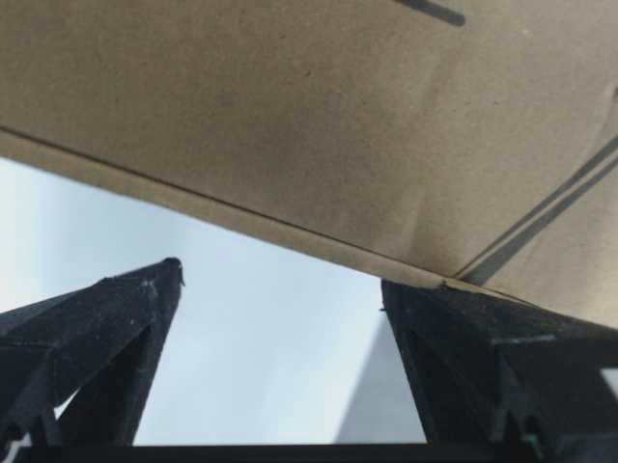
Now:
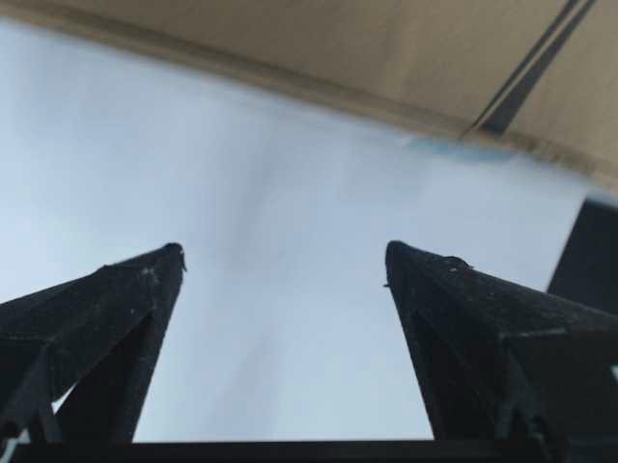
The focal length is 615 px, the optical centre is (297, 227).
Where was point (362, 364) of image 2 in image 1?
[231, 372]
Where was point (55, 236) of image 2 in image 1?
out of view
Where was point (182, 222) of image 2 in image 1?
[47, 253]
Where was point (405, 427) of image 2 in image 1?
[274, 425]
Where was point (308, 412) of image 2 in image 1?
[185, 416]
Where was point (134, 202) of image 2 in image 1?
out of view
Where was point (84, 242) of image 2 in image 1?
out of view
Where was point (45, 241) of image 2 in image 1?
out of view
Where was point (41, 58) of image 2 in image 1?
out of view
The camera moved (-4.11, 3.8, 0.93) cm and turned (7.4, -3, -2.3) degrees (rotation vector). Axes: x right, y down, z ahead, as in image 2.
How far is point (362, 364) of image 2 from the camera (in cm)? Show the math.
Match in image 1: (231, 372)
Lens distortion: small
Corrected for the turn = (231, 372) rotated by (-7.4, 3, 2.3) degrees = (254, 456)
Disparity in x = 254 − 362 = -108 px
Pixels from centre = 254 − 297 = -43 px
Depth = (focal length × move right − pixels from centre × move ahead) ÷ disparity = (615 × (-4.11) − (-43) × 0.93) ÷ (-108) = (-2527.65 − (-39.99)) ÷ (-108) = -2487.66 ÷ (-108) = 23.0 cm
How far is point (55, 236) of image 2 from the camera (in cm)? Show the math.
Match in image 1: out of view, so can't triangulate
Depth by eye ≈ 22.8 cm
